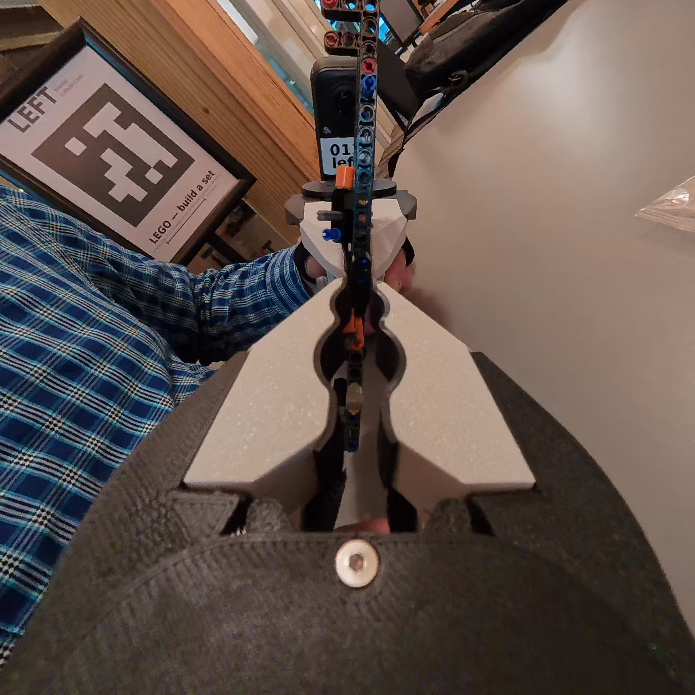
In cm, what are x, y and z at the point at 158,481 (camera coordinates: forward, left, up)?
(6.7, 3.3, -2.3)

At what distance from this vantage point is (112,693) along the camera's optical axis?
4.3 cm

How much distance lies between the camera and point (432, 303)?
0.936ft

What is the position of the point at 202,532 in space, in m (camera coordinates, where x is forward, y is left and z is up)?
(0.060, 0.023, -0.029)

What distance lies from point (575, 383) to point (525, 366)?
0.092 feet

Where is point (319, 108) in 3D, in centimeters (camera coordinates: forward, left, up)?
(24.1, 1.9, 17.1)

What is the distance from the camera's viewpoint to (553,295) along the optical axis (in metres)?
0.200

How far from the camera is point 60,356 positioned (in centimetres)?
23.9

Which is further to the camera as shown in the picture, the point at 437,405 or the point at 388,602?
the point at 437,405

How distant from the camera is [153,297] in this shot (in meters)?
0.386

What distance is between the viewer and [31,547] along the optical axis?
0.182 metres

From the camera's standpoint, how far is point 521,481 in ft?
0.214

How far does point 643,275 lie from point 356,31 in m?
0.177

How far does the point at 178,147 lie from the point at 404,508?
645 mm

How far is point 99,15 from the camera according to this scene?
548 millimetres

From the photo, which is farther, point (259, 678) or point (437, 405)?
point (437, 405)

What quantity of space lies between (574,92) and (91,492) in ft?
1.698

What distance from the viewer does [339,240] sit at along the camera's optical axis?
158 mm

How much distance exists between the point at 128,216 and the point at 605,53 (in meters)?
0.663

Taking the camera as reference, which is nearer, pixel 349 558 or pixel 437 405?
pixel 349 558

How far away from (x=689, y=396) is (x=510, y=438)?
109 mm
